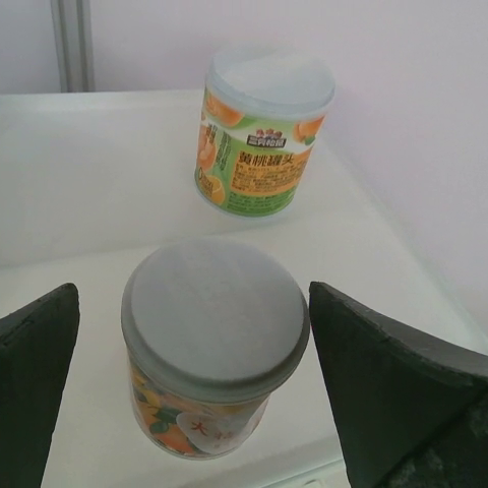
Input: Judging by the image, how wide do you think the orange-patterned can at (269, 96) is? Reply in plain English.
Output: The orange-patterned can at (269, 96) is approximately 7.0 centimeters in width.
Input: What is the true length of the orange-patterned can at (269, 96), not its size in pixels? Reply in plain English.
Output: The true length of the orange-patterned can at (269, 96), not its pixel size, is 10.5 centimeters.
